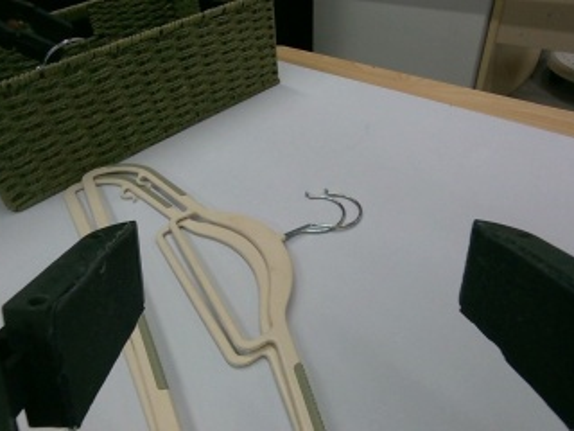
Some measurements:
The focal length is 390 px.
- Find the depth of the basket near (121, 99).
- 40.3 cm
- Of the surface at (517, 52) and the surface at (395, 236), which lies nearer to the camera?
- the surface at (395, 236)
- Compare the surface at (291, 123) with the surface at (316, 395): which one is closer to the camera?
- the surface at (316, 395)
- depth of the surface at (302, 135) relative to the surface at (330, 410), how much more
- 22.5 cm
